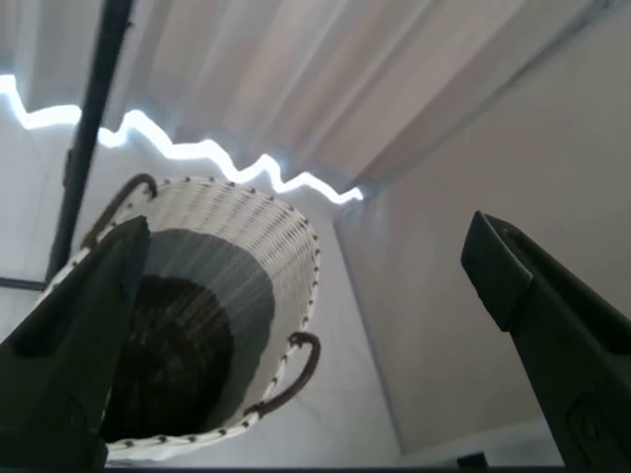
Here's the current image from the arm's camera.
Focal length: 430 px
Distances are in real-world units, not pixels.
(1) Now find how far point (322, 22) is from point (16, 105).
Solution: 83.3 centimetres.
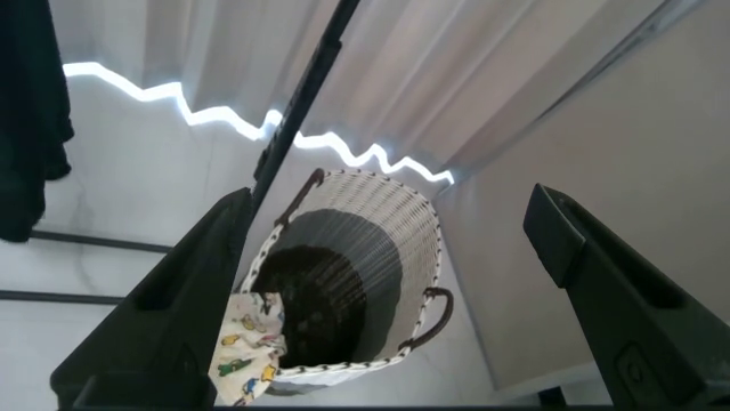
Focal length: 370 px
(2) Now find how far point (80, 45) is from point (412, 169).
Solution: 125.1 centimetres.
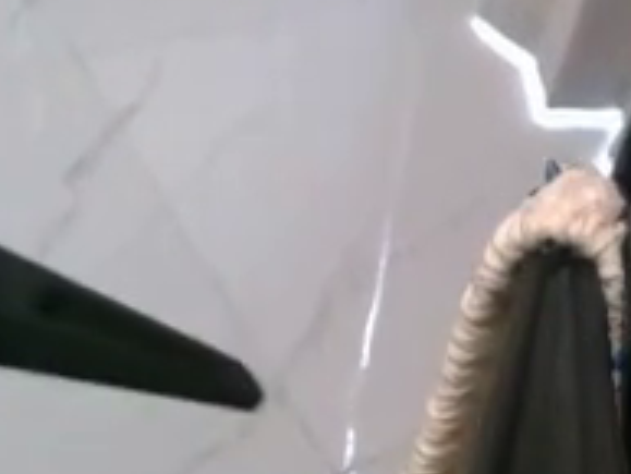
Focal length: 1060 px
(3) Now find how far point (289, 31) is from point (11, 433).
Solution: 75.4 centimetres.
